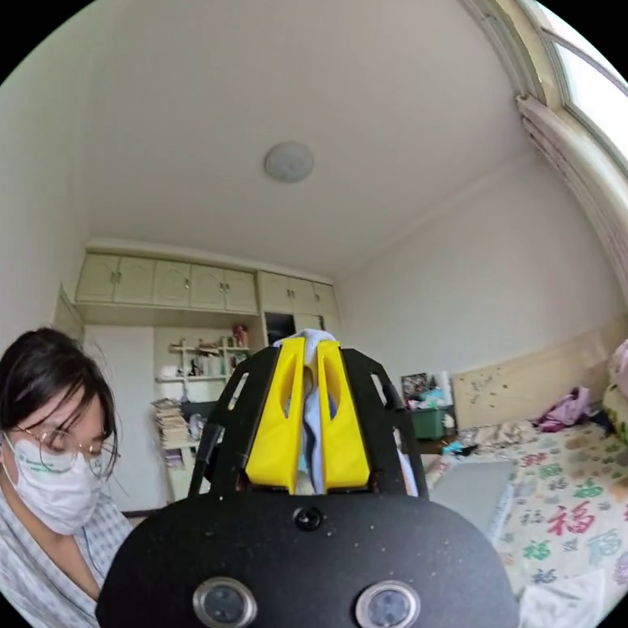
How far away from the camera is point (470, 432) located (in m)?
1.561

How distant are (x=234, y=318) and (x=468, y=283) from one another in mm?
2792

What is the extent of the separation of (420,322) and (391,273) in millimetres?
806

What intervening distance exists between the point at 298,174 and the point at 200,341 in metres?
2.275

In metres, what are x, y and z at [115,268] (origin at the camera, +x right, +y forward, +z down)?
(-2.164, 1.945, -0.577)

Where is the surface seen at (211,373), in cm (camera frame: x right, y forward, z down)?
(-129.3, 261.4, 71.3)

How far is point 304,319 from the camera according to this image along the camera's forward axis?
3.154 metres

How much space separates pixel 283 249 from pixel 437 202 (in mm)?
2008

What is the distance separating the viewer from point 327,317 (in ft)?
11.213

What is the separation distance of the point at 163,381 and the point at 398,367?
9.710 ft

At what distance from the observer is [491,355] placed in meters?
1.878

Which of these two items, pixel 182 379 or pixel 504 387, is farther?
pixel 182 379

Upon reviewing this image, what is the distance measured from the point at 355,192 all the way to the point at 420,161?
2.410 ft

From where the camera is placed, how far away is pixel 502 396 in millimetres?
1639

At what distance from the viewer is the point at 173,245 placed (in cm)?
236.0

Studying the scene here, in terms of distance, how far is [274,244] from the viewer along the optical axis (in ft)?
9.148

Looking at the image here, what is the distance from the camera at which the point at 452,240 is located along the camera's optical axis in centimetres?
234.7

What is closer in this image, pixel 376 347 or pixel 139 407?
pixel 139 407

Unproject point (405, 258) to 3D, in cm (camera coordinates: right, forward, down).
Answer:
(119.1, 283.7, -74.5)

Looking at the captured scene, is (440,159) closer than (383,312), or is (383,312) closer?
(440,159)

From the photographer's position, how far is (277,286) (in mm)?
3075
